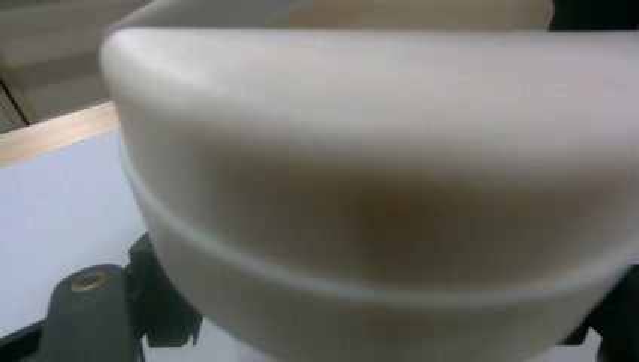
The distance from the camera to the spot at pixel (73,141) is 26.9 cm.
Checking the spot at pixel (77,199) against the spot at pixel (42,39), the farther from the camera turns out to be the spot at pixel (42,39).
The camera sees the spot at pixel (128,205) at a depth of 18.0 cm.
